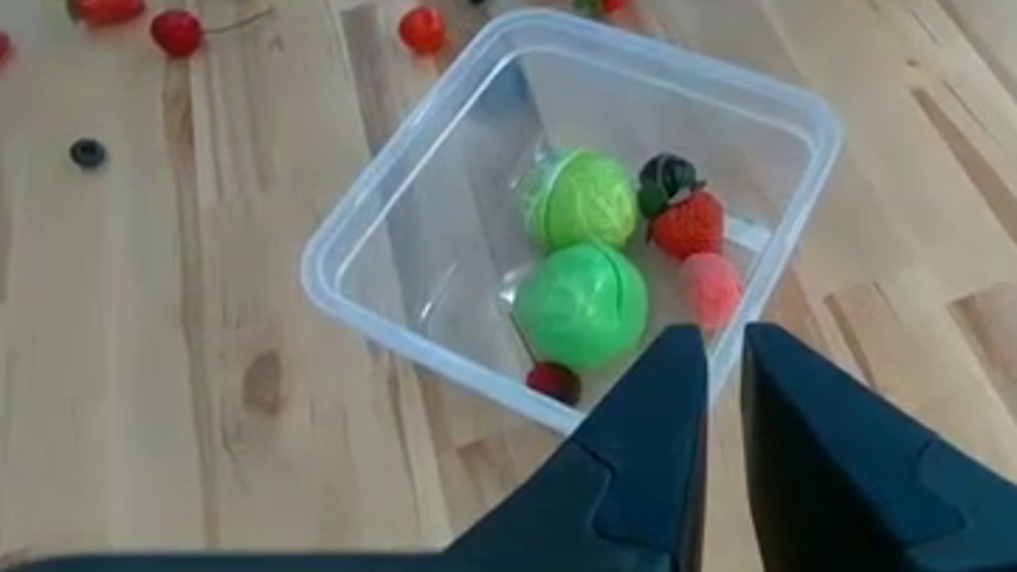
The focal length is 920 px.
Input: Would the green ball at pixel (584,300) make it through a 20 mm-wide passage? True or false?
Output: False.
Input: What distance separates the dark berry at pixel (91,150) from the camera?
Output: 480 mm.
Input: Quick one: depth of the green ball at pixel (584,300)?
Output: 357 mm.
